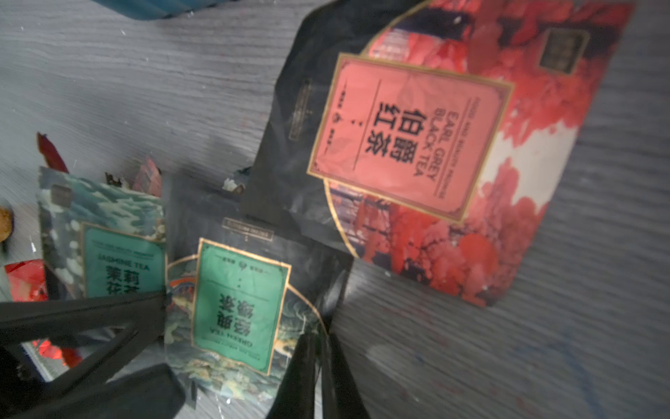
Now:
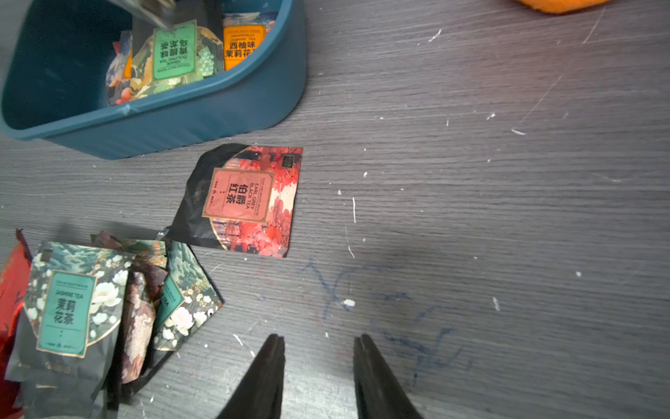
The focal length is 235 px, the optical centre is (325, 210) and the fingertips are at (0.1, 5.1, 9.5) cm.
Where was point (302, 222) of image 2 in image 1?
[566, 240]
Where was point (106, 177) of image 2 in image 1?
[141, 56]
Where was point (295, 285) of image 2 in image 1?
[504, 371]
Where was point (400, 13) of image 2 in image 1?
out of view
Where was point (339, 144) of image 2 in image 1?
out of view
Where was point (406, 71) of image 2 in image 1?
out of view
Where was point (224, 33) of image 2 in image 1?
out of view
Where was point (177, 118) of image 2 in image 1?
out of view
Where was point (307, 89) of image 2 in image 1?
out of view
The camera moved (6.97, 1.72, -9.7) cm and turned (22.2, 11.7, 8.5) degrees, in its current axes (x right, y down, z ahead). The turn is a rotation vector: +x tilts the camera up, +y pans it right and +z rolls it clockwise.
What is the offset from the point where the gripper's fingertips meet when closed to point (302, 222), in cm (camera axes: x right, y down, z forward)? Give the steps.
In image 1: (566, 240)
Lens distortion: small
Corrected for the turn = (566, 240) rotated by (-22.2, -11.7, -8.5) degrees = (508, 296)
Shift in x = 508 − 302 = 206 px
Pixels from centre = 508 − 325 = 183 px
Depth = (focal length × move right − pixels from centre × move ahead) / shift = (235 × 6.97 − 183 × (-9.7)) / 206 = (1637.95 − (-1775.1)) / 206 = 3413.05 / 206 = 16.6 cm
Right of the camera = (x − centre x) × depth / focal length = (302 − 325) × 16.6 / 235 = -1.6 cm
Down from the camera = (y − centre y) × depth / focal length = (222 − 210) × 16.6 / 235 = 0.8 cm
From the fingertips = (right, down, depth) − fingertips = (-1.6, 0.8, 16.6) − (0.1, 5.1, 9.5) = (-1.7, -4.3, 7.1) cm
Between the fingers? no
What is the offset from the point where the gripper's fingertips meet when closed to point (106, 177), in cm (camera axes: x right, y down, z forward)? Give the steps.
In image 1: (141, 56)
Lens distortion: small
Corrected for the turn = (141, 56) rotated by (-22.2, -11.7, -8.5) degrees = (70, 178)
Shift in x = 70 − 106 = -36 px
Pixels from centre = 70 − 325 = -255 px
Depth = (focal length × move right − pixels from centre × move ahead) / shift = (235 × 6.97 − (-255) × (-9.7)) / (-36) = (1637.95 − 2473.5) / (-36) = -835.55 / (-36) = 23.2 cm
Right of the camera ≈ -21.7 cm
Down from the camera ≈ -3.0 cm
From the fingertips = (right, down, depth) − fingertips = (-21.7, -3.0, 23.2) − (0.1, 5.1, 9.5) = (-21.8, -8.1, 13.7) cm
Between the fingers? no
